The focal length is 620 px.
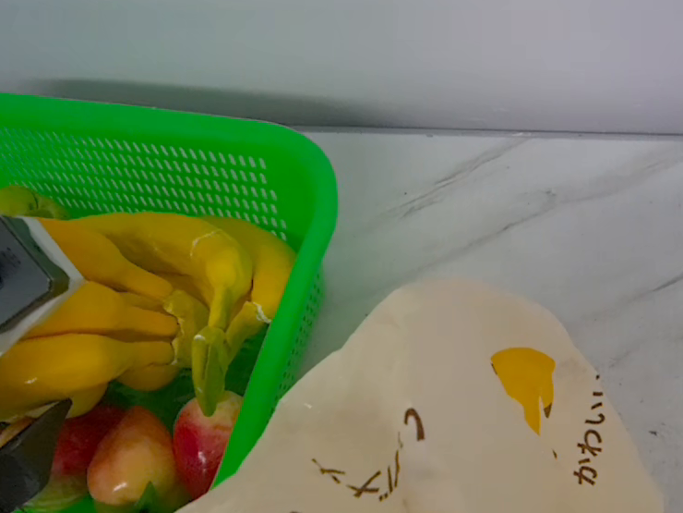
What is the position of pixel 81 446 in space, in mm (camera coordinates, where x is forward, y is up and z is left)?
(370, -103, 143)

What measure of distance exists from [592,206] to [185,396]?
0.994 ft

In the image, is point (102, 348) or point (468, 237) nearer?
point (102, 348)

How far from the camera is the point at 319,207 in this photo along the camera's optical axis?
1.222 feet

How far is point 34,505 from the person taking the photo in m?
0.365

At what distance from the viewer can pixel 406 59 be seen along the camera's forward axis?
0.483 meters

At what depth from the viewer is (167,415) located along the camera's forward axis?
40.1 centimetres

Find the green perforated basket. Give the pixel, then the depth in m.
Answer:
(102, 120), 0.457 m

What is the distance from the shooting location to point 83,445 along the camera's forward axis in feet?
1.213

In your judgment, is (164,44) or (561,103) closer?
(561,103)

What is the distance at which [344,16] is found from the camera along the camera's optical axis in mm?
470

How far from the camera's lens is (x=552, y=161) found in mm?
460

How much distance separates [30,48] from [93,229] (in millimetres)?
235

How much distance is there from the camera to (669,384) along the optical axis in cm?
35.2

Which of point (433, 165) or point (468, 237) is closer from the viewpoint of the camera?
point (468, 237)

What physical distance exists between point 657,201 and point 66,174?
0.434m

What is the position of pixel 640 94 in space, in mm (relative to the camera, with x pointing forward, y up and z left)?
(445, 111, -222)

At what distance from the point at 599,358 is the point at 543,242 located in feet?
0.297
